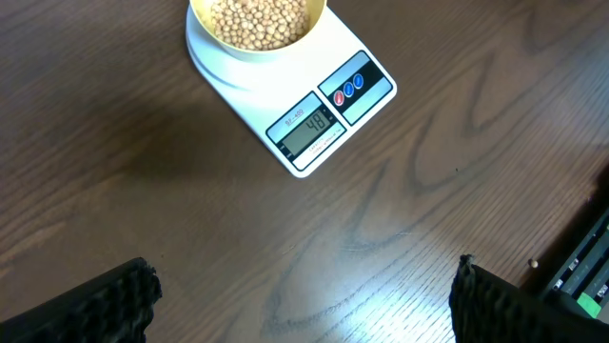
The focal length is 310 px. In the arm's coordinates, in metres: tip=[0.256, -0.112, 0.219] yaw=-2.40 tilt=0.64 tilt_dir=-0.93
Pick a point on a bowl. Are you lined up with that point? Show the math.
Bowl: pixel (245, 55)
Spot straight below the gripper: (287, 244)
Offset right in the image ≈ -0.042 m
Offset up in the image ≈ 0.163 m
Image right, in the arm's axes = (cos(yaw), sin(yaw)) = (cos(-2.40), sin(-2.40)) = (-0.737, -0.675)
Image up, in the arm's axes = (-sin(yaw), cos(yaw)) = (0.675, -0.737)
Move = offset right × image right + offset up × image up = -0.042 × (-0.737, -0.675) + 0.163 × (0.675, -0.737) = (0.141, -0.092) m
Target = tip + move = (0.256, -0.112) + (0.141, -0.092) = (0.397, -0.204) m
Distance to move = √(0.141² + (-0.092)²) = 0.168 m
Lined up (within 0.02 m)? 0.168 ≥ 0.02, so no
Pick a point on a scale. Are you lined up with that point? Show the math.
Scale: pixel (305, 98)
Spot straight below the gripper: (287, 244)
Offset right in the image ≈ 0.015 m
Offset up in the image ≈ 0.149 m
Image right, in the arm's axes = (cos(yaw), sin(yaw)) = (cos(-2.40), sin(-2.40)) = (-0.737, -0.675)
Image up, in the arm's axes = (-sin(yaw), cos(yaw)) = (0.675, -0.737)
Move = offset right × image right + offset up × image up = 0.015 × (-0.737, -0.675) + 0.149 × (0.675, -0.737) = (0.090, -0.120) m
Target = tip + move = (0.256, -0.112) + (0.090, -0.120) = (0.346, -0.232) m
Distance to move = √(0.090² + (-0.120)²) = 0.150 m
Lined up (within 0.02 m)? 0.150 ≥ 0.02, so no
